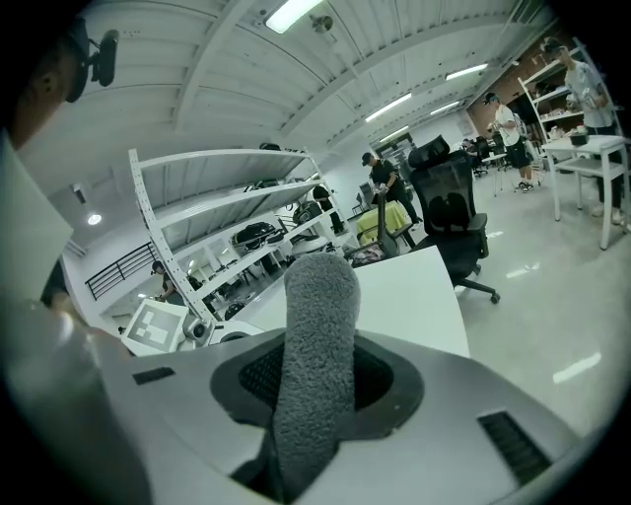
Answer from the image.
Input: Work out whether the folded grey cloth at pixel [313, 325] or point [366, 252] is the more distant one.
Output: It would be point [366, 252].
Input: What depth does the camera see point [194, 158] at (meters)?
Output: That's 0.762 m.
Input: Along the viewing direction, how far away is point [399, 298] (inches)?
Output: Around 13.0 in.
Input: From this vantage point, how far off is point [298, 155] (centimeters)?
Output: Close to 171.1 cm.
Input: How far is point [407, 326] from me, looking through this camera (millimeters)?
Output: 247 mm, roughly.
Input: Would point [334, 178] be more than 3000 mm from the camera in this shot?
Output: Yes.
